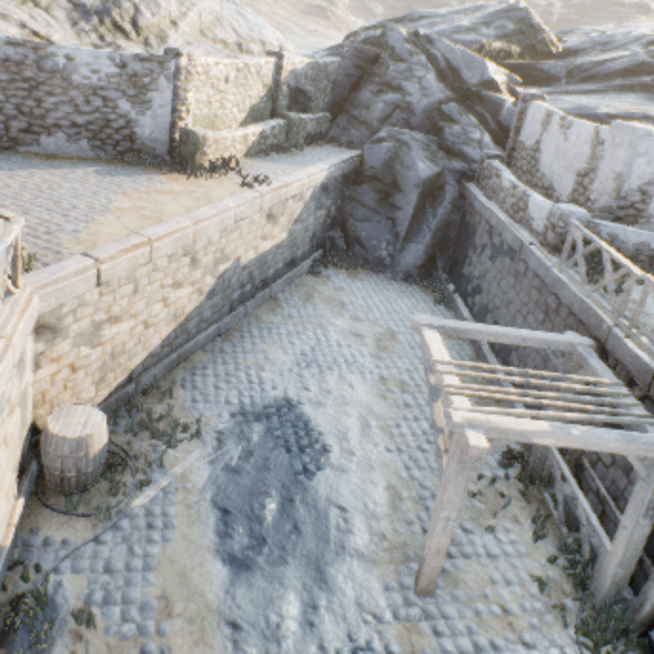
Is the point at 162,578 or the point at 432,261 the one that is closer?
the point at 162,578

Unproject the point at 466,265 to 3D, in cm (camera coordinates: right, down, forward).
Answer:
(433, -205, 1923)

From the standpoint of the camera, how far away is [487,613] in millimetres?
9835

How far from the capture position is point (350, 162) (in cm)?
2088

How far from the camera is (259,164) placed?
60.4 ft

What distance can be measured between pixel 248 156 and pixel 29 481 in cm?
1238

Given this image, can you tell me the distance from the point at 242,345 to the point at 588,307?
7826mm

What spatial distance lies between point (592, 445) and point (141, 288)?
26.5ft

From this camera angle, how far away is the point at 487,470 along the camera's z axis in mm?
12684

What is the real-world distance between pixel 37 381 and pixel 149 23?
1734 cm

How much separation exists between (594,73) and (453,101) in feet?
29.0

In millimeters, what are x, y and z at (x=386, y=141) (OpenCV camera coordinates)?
(2119, -6674, 21046)

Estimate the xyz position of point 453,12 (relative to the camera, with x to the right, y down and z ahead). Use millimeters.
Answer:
(6418, -15993, 29102)

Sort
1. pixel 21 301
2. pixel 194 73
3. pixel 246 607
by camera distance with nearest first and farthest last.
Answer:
pixel 21 301, pixel 246 607, pixel 194 73

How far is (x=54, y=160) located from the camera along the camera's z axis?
50.4 feet

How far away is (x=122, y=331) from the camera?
11.6 m

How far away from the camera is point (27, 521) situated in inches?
379

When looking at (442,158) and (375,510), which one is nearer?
(375,510)

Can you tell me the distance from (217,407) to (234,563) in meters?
3.78

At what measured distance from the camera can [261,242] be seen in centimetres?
1621

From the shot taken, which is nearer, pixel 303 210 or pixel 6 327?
pixel 6 327

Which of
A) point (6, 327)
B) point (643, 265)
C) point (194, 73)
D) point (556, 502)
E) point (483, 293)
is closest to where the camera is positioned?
point (6, 327)

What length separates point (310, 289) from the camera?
61.5 ft
